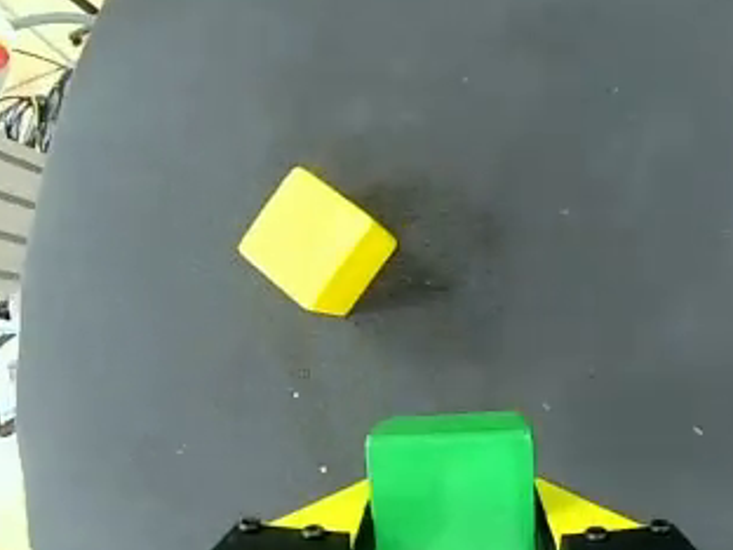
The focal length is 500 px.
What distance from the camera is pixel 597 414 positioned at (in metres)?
0.131

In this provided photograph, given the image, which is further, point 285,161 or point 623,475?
point 285,161

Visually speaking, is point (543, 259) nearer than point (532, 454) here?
No

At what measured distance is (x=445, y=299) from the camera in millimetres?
150

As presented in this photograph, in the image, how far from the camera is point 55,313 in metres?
0.208

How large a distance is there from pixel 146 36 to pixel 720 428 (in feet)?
0.970

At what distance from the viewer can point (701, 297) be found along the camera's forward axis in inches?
4.94

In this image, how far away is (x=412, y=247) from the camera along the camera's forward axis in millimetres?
156

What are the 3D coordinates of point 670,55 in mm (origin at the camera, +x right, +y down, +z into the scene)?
(101, -80, 137)

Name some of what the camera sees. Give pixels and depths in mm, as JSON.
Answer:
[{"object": "green cube", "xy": [452, 492], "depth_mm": 79}]

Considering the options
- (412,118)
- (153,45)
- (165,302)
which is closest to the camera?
(412,118)

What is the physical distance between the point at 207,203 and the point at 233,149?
2.2cm

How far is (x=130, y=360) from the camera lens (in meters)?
0.188

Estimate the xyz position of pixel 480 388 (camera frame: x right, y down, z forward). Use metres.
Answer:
(0.034, 0.034, 0.143)

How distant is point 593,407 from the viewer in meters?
0.132

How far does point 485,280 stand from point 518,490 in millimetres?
80

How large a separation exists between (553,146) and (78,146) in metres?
0.222

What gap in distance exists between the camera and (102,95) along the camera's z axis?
219 millimetres
